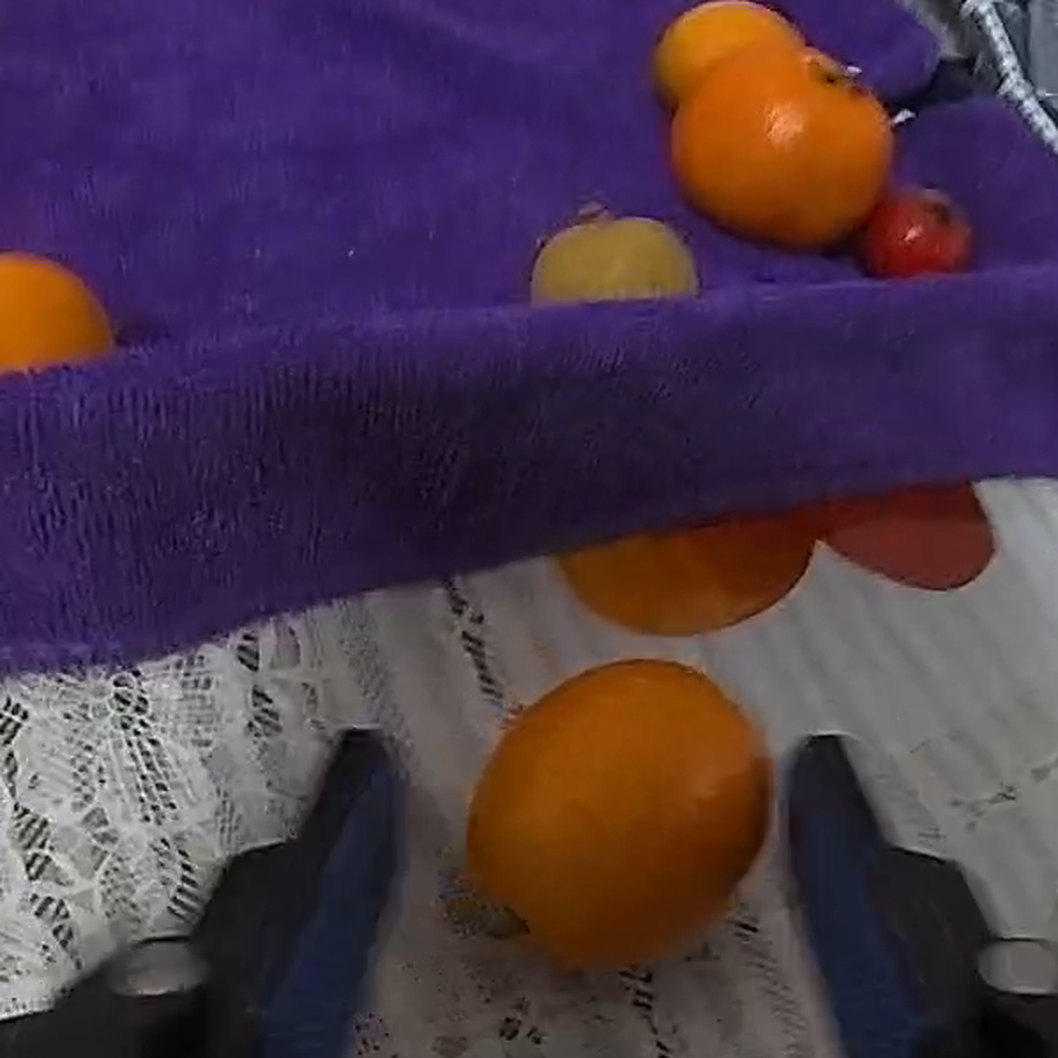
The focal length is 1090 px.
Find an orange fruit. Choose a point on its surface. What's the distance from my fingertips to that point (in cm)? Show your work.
Where the fingertips would meet: pixel (587, 768), depth: about 13.1 cm
Orange fruit: pixel (622, 809), depth: about 10.6 cm
Forward = object depth - fingertip depth = 10.6 - 13.1 = -2.5 cm
Right of the fingertips: about 0.4 cm
Down from the fingertips: about -0.2 cm
Total distance = sqrt(forward^2 + right^2 + down^2) = sqrt((-2.5)^2 + 0.4^2 + (-0.2)^2) = 2.5 cm
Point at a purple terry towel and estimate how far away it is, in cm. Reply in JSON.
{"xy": [299, 85], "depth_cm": 21.1}
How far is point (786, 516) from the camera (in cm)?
17.5
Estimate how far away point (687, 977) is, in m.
0.121
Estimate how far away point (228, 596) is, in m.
0.129
